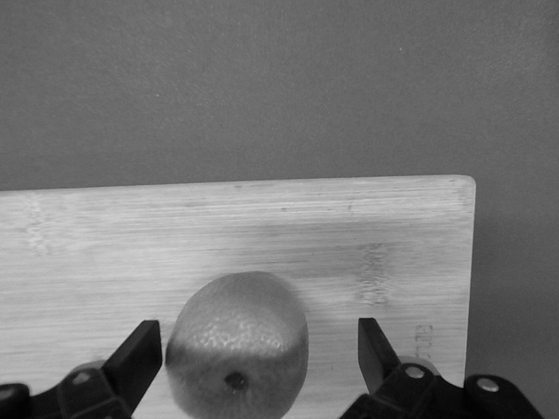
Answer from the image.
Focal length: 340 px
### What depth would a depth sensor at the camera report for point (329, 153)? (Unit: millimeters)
193 mm.

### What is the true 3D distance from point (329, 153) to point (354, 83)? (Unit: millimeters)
40 mm.

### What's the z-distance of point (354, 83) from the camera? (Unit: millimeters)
187 mm.

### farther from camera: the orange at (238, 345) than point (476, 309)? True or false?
False.

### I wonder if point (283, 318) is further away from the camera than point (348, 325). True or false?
False.

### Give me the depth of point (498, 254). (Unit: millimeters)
205 mm.

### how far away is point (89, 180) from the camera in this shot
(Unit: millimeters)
192 mm.

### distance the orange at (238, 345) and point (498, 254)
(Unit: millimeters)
166 mm.

